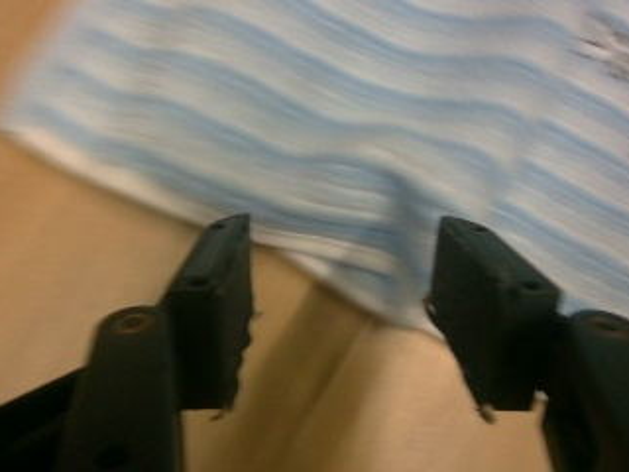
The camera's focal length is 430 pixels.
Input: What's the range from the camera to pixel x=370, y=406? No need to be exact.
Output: 14 cm.
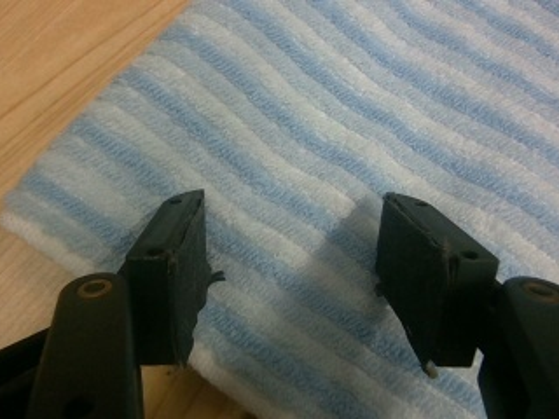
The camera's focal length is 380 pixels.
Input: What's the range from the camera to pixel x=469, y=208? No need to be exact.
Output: 13 cm.
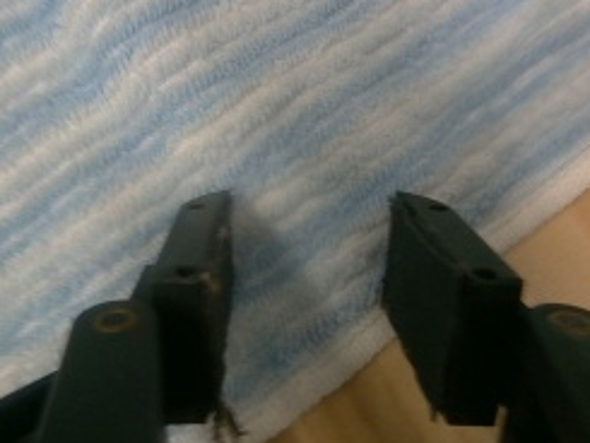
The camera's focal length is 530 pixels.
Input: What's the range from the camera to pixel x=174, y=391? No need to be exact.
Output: 7 cm.
